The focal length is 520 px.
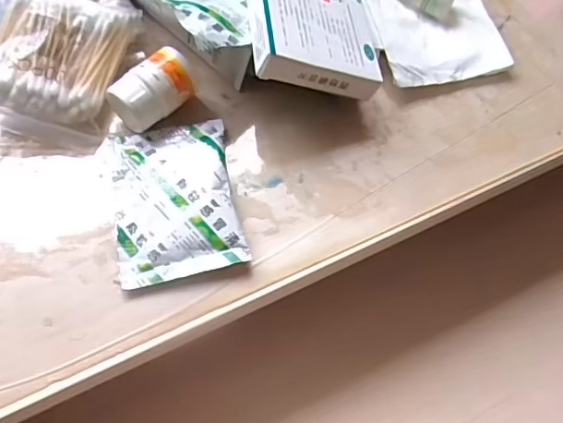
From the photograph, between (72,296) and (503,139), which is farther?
(503,139)

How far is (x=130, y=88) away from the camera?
0.298 metres

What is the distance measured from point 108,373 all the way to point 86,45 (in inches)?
7.58

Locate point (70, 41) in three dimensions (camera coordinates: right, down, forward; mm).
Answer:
(-127, -102, 316)

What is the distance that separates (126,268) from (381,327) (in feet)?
0.599

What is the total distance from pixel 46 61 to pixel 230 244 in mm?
155

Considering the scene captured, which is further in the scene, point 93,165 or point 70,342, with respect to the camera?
point 93,165

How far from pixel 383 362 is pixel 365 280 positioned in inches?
2.26

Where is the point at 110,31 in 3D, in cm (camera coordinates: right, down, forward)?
(-10.7, -11.2, 32.7)

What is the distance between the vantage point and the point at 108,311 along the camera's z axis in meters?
0.276

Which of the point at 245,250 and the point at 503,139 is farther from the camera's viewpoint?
the point at 503,139

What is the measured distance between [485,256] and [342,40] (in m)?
0.191

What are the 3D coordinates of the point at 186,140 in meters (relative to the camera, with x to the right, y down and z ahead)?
(-0.057, -0.042, 0.314)

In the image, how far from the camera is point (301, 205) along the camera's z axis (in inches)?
12.00

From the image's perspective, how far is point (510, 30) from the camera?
0.370 meters

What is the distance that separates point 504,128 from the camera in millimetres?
334

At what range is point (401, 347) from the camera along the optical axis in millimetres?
363

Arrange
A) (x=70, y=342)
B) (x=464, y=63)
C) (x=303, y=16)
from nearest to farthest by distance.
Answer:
(x=70, y=342), (x=303, y=16), (x=464, y=63)

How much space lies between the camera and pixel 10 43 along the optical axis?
12.30 inches

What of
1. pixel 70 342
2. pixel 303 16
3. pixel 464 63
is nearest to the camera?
pixel 70 342

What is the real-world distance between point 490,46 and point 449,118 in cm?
6.1

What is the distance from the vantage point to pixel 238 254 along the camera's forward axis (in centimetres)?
28.2

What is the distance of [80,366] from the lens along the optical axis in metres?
0.264
